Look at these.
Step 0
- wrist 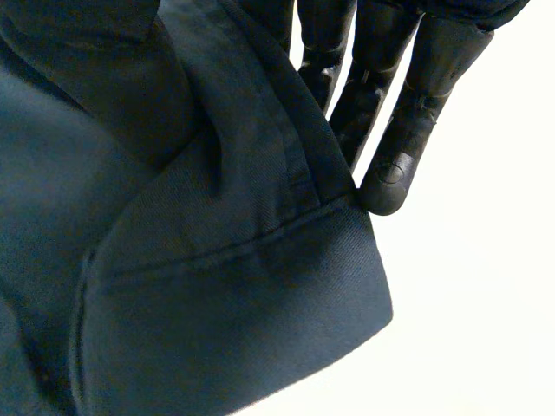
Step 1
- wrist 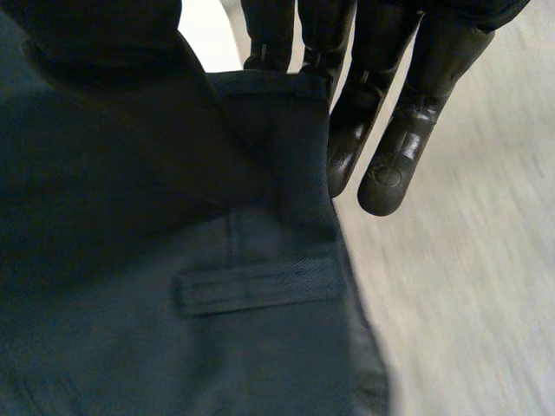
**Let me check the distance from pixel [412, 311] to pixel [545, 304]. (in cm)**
approximately 17.8 centimetres

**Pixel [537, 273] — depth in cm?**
approximately 49.1 centimetres

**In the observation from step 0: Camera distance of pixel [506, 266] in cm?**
approximately 57.8 centimetres

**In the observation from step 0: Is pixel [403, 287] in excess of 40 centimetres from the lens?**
yes

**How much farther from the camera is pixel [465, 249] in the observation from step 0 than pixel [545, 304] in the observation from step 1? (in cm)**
11.6 centimetres

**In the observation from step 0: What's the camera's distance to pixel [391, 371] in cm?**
approximately 57.6 centimetres

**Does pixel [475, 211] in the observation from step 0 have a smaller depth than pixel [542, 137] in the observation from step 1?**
no

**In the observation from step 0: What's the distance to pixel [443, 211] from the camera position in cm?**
approximately 61.5 centimetres

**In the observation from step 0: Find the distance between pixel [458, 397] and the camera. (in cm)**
approximately 54.7 centimetres

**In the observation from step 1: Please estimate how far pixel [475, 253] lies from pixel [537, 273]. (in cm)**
approximately 8.2 centimetres

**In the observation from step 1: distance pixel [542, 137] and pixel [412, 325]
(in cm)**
approximately 35.4 centimetres

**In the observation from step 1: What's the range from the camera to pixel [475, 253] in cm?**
approximately 52.9 centimetres

